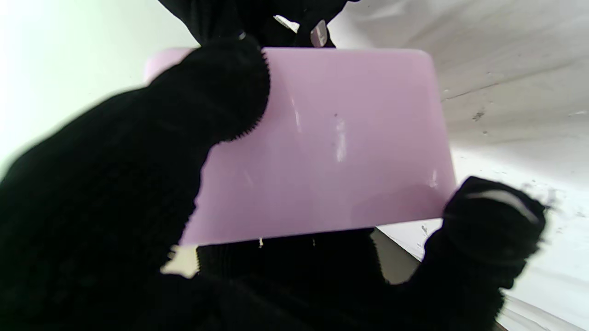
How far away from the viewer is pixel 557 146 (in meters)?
0.139

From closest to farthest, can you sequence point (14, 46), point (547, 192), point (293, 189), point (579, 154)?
point (293, 189)
point (579, 154)
point (547, 192)
point (14, 46)

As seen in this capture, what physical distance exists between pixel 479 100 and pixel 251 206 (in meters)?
0.161

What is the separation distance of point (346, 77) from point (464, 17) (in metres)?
0.101

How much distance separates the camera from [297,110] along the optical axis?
9.3cm

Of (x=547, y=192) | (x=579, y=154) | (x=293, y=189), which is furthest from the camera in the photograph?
(x=547, y=192)

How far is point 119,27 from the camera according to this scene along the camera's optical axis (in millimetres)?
509

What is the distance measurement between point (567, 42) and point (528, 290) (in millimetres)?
224

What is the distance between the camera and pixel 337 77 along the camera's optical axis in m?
0.095

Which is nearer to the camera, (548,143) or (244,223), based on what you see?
(244,223)

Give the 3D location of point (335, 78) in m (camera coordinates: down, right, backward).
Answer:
(-0.034, 0.017, -0.095)

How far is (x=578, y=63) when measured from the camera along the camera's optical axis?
11.1cm

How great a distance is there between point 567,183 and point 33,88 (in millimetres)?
789

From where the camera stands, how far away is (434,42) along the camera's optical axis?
162 mm

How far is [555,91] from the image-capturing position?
125 millimetres

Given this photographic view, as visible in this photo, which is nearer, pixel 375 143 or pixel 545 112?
pixel 375 143

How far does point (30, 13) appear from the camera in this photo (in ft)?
1.444

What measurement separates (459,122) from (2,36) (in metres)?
0.722

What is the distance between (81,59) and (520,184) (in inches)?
28.35

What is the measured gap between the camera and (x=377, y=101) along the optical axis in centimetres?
9.6

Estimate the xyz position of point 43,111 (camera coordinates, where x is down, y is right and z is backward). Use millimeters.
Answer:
(-123, -528, -525)

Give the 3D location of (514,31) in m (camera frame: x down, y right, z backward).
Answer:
(-0.070, 0.112, -0.124)
